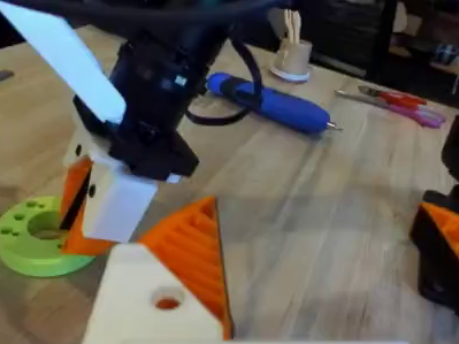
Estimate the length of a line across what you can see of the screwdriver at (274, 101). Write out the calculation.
Real span ≈ 4.1 cm
Opposite edges: (269, 117), (278, 91)
Span in the image = √((278 − 269)² + (117 − 91)²) = 28 px
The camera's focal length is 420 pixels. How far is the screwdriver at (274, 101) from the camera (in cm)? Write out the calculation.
Depth = focal length × real span / span in the image = 420 × 4.1 / 28 = 61.5 cm
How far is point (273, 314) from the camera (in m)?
0.35
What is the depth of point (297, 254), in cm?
41.8
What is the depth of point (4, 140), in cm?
49.0
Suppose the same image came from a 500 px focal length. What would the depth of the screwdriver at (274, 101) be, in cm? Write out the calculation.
Depth = focal length × real span / span in the image = 500 × 4.1 / 28 = 73.2 cm
